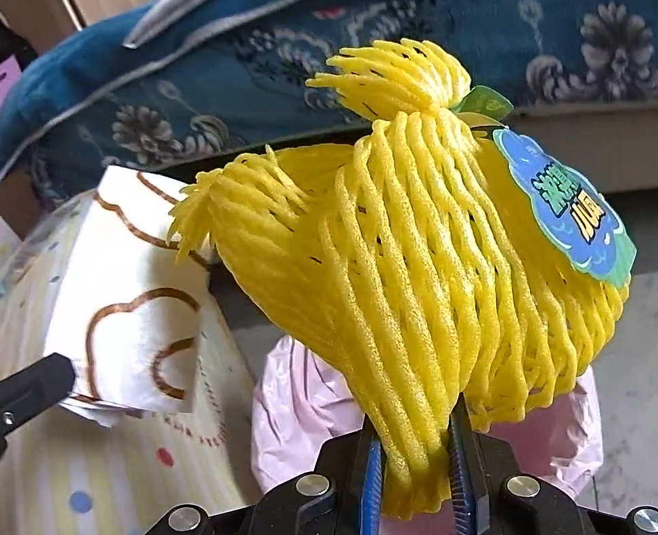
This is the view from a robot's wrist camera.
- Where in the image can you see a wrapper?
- <135, 304>
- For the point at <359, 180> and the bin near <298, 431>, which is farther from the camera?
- The bin near <298, 431>
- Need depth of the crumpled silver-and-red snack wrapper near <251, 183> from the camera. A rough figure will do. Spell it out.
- Not in view
